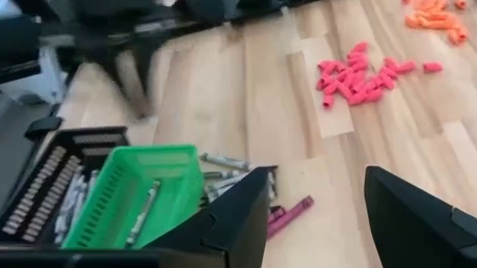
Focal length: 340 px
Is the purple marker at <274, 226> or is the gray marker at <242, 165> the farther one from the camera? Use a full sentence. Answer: Of the purple marker at <274, 226> and the gray marker at <242, 165>, the camera is farther from the gray marker.
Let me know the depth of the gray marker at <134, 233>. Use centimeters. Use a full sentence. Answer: The camera sees the gray marker at <134, 233> at a depth of 37.4 cm.
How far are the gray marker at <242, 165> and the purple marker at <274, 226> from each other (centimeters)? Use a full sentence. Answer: The purple marker at <274, 226> lies at a distance from the gray marker at <242, 165> of about 9.2 cm.
